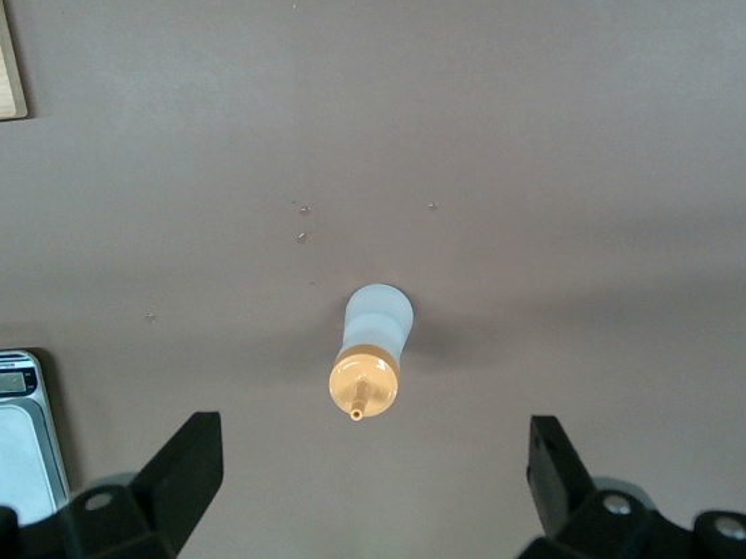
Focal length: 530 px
Query: Sideways distance, fingertips to the sauce bottle located at (370, 356)?
Result: 2.0 cm left
Query: Quick check: fingertips to the sauce bottle located at (370, 356), along the approach axis, how far?
Result: 23.0 cm
